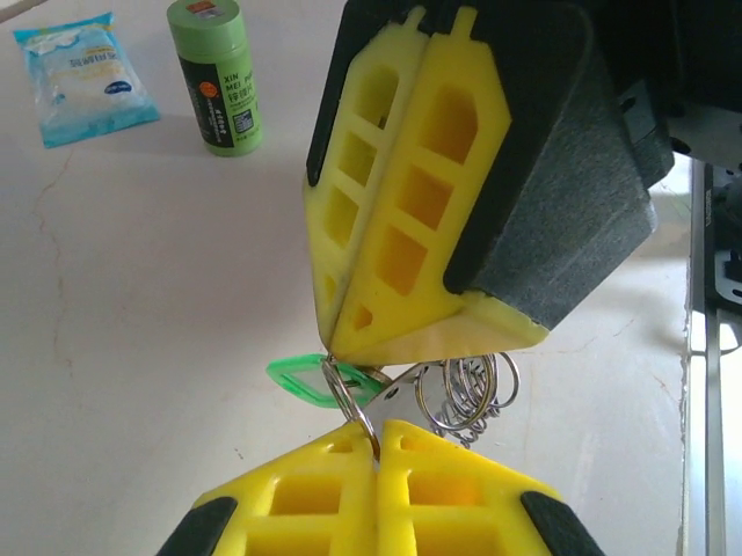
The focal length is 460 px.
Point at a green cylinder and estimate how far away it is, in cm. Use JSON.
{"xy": [210, 35], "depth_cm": 29.9}
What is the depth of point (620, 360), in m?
0.291
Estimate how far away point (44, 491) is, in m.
0.228
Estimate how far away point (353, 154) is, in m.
0.088
